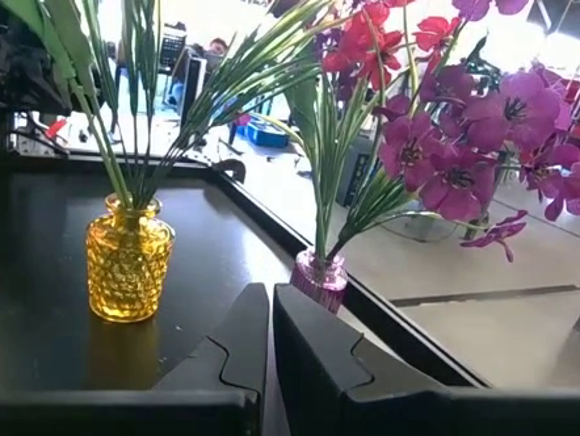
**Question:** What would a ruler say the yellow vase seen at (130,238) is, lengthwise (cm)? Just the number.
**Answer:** 9.7

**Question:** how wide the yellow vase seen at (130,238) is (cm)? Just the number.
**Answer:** 6.7

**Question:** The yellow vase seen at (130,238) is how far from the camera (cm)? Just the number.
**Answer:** 34.0

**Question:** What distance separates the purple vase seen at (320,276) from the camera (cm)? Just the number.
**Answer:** 36.0

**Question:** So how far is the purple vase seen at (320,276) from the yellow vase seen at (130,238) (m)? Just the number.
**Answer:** 0.159

